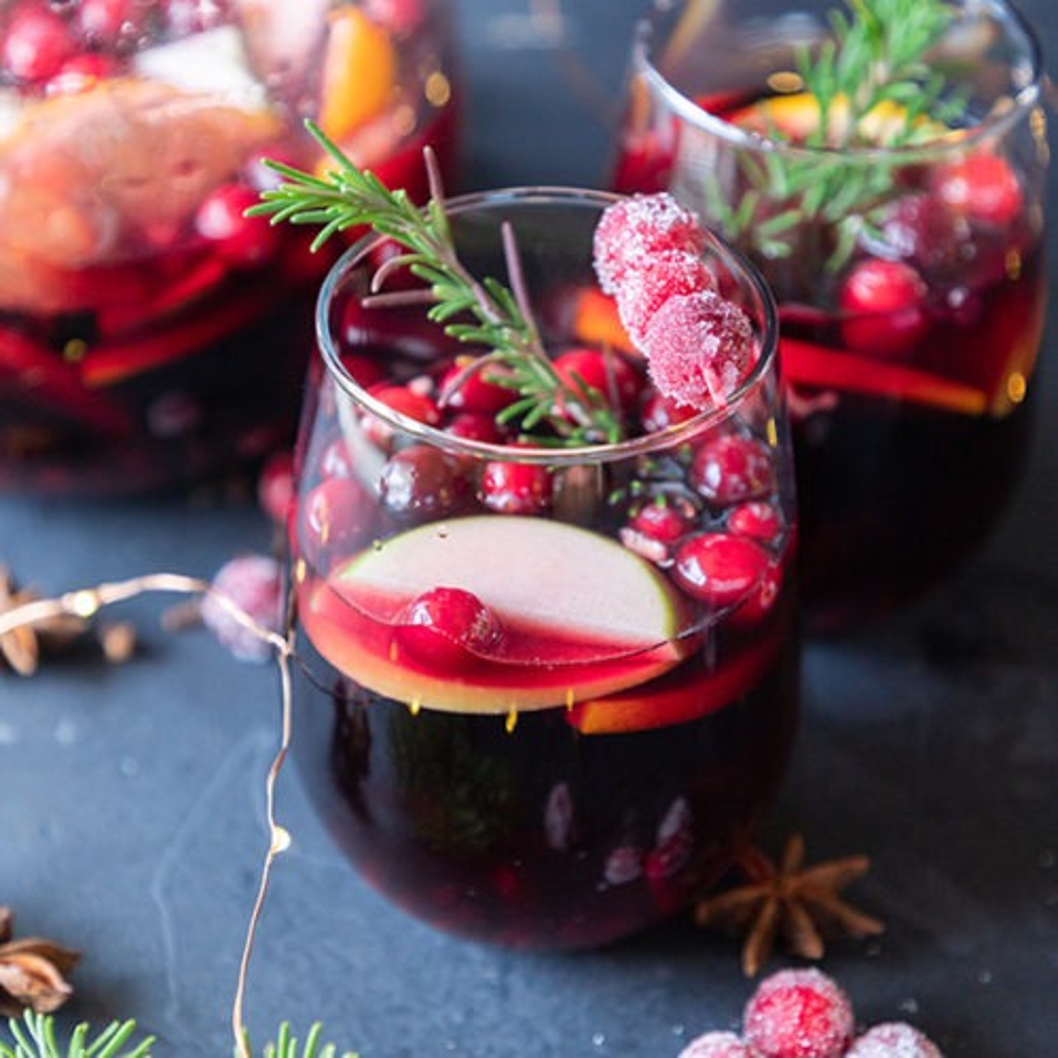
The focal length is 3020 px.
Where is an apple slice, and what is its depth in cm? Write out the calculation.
Position in the image: (534, 604)
Opposite edges: (301, 612), (686, 621)
Apparent size = sqrt((686 - 301)^2 + (621 - 612)^2) = 385 px
Real size ≈ 6.4 cm
Depth = focal length * real size / apparent size = 3020 * 6.4 / 385 = 50.2 cm
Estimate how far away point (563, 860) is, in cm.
52.3
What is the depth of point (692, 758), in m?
0.52
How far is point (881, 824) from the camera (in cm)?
59.3
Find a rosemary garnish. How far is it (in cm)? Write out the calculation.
Position in the image: (449, 290)
Opposite edges: (267, 159), (618, 439)
Apparent size = sqrt((618 - 267)^2 + (439 - 159)^2) = 449 px
Real size ≈ 7.7 cm
Depth = focal length * real size / apparent size = 3020 * 7.7 / 449 = 51.8 cm
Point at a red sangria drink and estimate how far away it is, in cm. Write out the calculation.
Position in the image: (544, 561)
Opposite edges: (544, 193), (544, 942)
Apparent size = 942 - 193 = 749 px
Real size ≈ 12.8 cm
Depth = focal length * real size / apparent size = 3020 * 12.8 / 749 = 51.6 cm
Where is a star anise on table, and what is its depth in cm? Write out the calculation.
Position in the image: (788, 904)
Opposite edges: (695, 915), (877, 919)
Apparent size = sqrt((877 - 695)^2 + (919 - 915)^2) = 182 px
Real size ≈ 3.4 cm
Depth = focal length * real size / apparent size = 3020 * 3.4 / 182 = 56.4 cm
